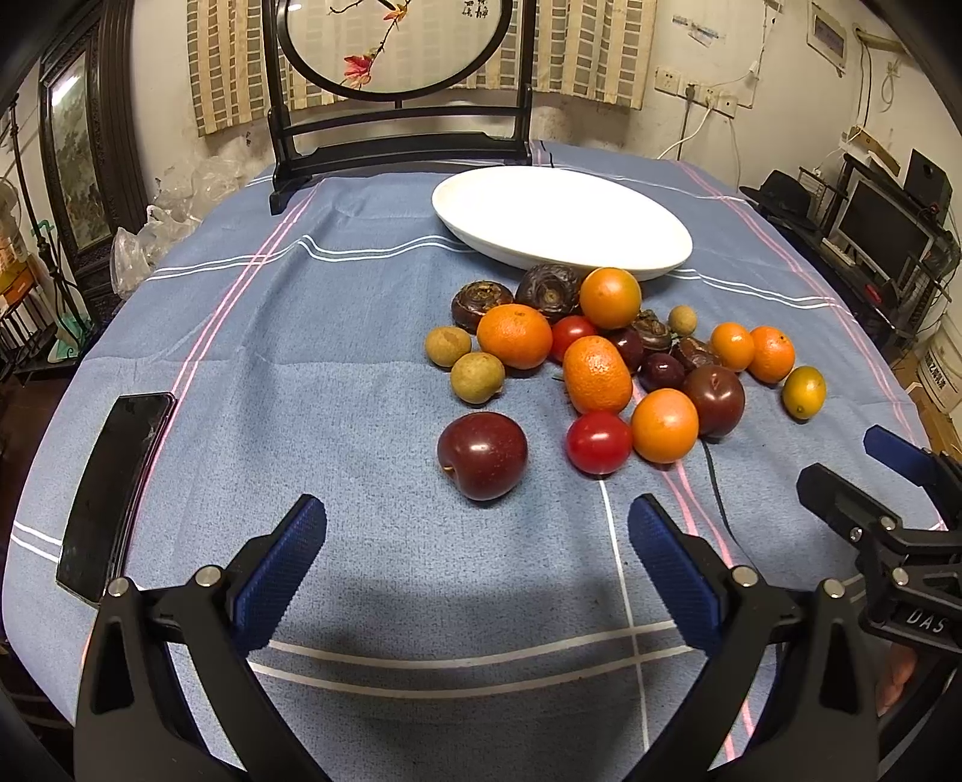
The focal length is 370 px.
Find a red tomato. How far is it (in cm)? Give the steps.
Position in the image: (599, 443)
Opposite edges: (598, 411), (598, 477)
Size in pixels = 477 - 411 = 66 px
Physical size: about 3.1 cm
Depth = focal length * physical size / size in pixels = 370 * 3.1 / 66 = 17.4 cm
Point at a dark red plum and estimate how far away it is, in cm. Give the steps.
Position in the image: (483, 456)
Opposite edges: (459, 418), (512, 489)
Size in pixels = sqrt((512 - 459)^2 + (489 - 418)^2) = 89 px
Physical size: about 3.7 cm
Depth = focal length * physical size / size in pixels = 370 * 3.7 / 89 = 15.4 cm
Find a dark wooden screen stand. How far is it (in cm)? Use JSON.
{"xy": [397, 139], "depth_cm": 41.1}
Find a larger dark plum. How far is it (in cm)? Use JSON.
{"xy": [714, 399], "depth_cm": 16.8}
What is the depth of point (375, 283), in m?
0.273
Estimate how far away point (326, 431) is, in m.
0.185
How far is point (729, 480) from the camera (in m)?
0.168
